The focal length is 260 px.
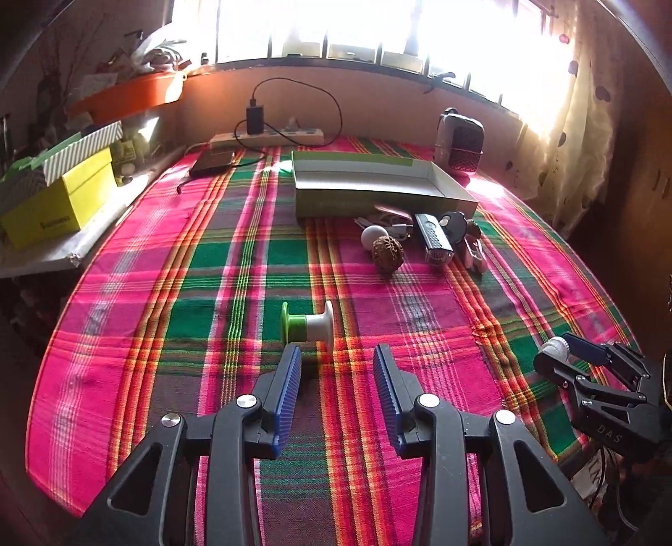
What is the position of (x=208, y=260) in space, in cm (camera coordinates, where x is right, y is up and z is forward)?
(-11.8, 2.3, 22.0)

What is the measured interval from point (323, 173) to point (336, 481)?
0.387 meters

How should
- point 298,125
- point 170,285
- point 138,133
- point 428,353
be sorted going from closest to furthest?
1. point 428,353
2. point 170,285
3. point 138,133
4. point 298,125

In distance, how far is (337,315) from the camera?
190 millimetres

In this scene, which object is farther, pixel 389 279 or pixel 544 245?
pixel 544 245

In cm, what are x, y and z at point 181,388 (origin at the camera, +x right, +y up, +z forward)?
(-9.8, -6.6, 13.4)

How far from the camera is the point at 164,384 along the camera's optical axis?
133 mm

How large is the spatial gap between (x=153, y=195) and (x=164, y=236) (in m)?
0.141

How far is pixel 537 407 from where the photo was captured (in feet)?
0.451

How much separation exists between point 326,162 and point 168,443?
15.79 inches

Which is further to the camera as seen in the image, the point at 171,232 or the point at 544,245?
the point at 544,245

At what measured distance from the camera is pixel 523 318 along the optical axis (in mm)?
203

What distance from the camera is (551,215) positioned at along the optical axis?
0.664 m

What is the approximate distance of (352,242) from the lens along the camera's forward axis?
0.255m

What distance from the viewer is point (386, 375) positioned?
0.093 metres

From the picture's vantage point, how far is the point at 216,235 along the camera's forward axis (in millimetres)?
248

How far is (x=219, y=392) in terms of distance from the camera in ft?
0.451

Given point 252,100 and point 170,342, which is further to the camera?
point 252,100

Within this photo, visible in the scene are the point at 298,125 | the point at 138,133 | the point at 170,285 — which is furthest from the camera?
the point at 298,125

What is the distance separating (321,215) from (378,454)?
23.8 centimetres

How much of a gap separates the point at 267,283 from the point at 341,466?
0.147 m

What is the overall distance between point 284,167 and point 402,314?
325mm

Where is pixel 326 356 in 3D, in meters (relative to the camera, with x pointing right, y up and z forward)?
(-0.006, -0.046, 0.165)
